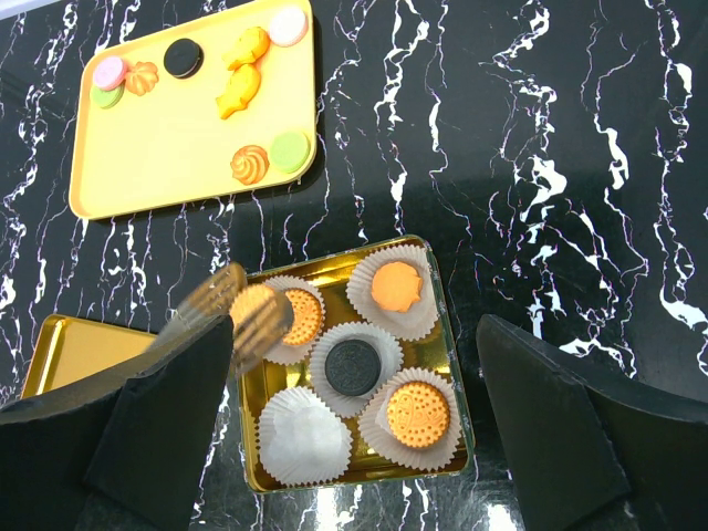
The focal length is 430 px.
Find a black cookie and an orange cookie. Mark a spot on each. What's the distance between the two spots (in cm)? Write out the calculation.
Black cookie: pixel (352, 364), depth ≈ 35.3 cm
Orange cookie: pixel (418, 409), depth ≈ 33.2 cm
Difference in the image plane ≈ 6.0 cm
Depth difference = 35.3 - 33.2 = 2.1 cm
Straight-line distance = sqrt(difference in the image plane^2 + depth difference^2) = sqrt(6.0^2 + 2.1^2) = 6.4 cm
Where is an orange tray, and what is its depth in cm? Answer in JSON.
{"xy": [156, 149], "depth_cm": 48.5}
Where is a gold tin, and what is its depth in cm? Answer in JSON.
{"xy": [431, 353], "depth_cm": 34.4}
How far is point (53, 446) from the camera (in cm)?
6.2
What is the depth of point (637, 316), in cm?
31.6
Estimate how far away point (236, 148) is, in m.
0.451
